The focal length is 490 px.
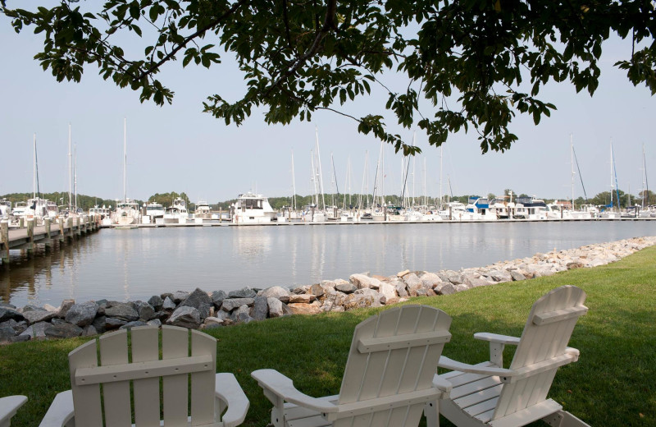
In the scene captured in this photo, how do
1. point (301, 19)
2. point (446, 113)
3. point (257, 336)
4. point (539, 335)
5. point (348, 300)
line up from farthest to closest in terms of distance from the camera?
1. point (348, 300)
2. point (257, 336)
3. point (446, 113)
4. point (301, 19)
5. point (539, 335)

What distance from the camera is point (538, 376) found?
2924mm

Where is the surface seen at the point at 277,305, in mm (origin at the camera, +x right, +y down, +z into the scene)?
(-868, 1574, 8484)

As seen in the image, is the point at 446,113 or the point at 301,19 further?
the point at 446,113

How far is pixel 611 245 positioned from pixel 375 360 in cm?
2541

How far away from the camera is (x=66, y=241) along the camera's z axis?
3388 cm

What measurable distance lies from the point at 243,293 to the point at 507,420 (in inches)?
315

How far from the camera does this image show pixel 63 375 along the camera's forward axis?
4.34m

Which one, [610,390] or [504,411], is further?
[610,390]

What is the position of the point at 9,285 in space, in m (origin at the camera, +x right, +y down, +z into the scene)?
(-10.13, 2.28, 15.68)

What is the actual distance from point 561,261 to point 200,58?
42.4 feet

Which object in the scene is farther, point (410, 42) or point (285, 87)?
point (285, 87)

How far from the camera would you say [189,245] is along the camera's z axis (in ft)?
108

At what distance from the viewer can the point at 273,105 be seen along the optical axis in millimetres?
4879

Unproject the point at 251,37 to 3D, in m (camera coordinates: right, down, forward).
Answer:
(-0.70, -1.62, 4.53)

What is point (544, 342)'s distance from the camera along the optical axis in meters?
2.82

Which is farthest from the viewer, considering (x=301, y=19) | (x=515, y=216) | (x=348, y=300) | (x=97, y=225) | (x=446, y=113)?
(x=515, y=216)

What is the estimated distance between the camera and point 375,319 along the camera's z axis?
2.22 m

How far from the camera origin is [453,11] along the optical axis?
3699mm

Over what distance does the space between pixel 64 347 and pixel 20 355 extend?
426mm

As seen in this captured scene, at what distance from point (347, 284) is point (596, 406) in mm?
7154

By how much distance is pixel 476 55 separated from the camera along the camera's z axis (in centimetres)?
366

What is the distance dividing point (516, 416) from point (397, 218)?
64656 millimetres
